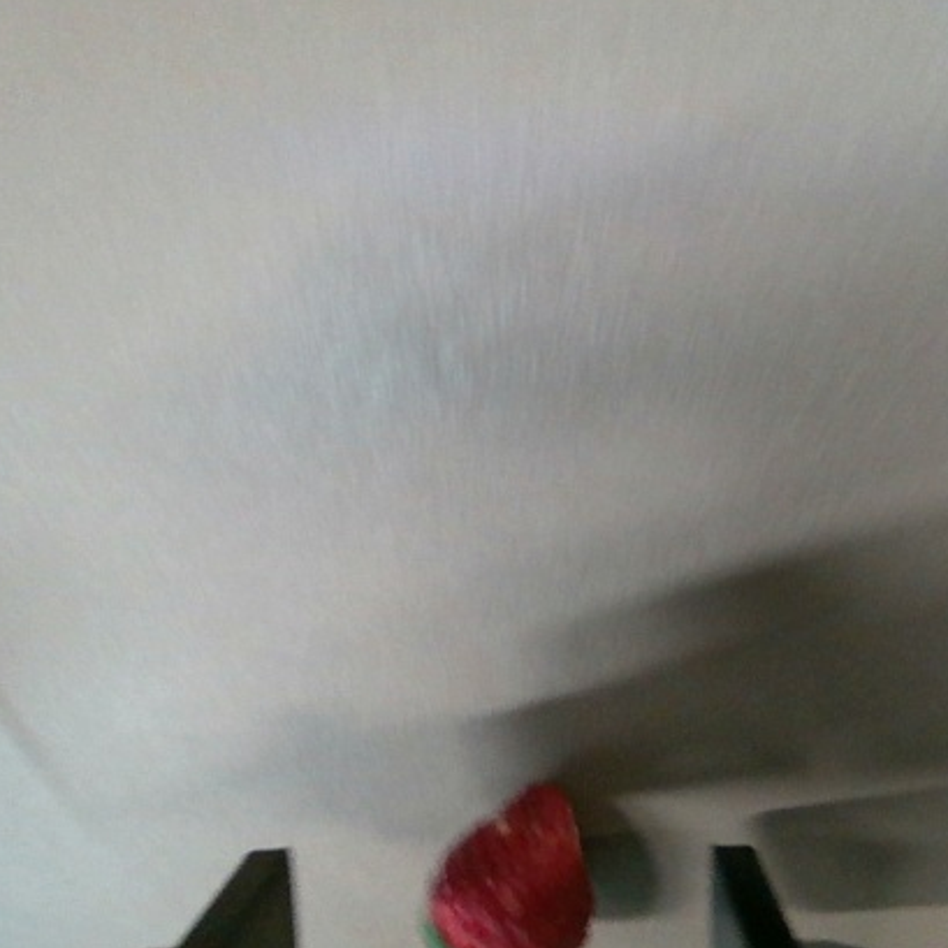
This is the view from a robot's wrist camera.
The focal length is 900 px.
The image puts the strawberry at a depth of 0.15 m.
